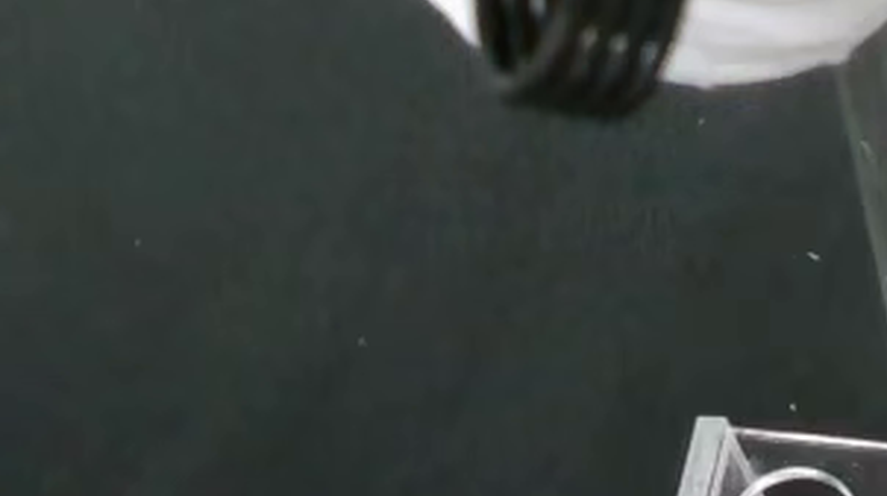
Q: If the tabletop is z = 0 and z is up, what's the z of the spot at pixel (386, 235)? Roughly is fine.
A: about 0.00 m
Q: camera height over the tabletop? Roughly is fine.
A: about 0.29 m
